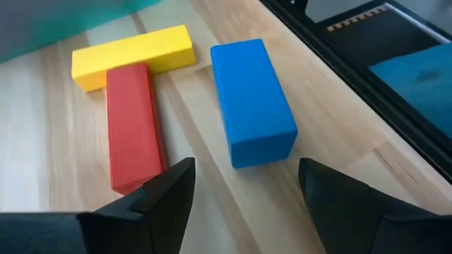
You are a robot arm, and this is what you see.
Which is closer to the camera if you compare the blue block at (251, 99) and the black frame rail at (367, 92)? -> The closer one is the blue block.
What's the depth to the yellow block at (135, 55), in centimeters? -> Somewhere near 14 centimeters.
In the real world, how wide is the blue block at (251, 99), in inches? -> I'd estimate 1 inch.
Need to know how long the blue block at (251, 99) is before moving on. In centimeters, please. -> 6 centimeters, roughly.
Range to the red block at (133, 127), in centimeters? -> About 12 centimeters from the camera.
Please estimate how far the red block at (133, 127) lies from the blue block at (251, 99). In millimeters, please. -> 62 millimeters or so.
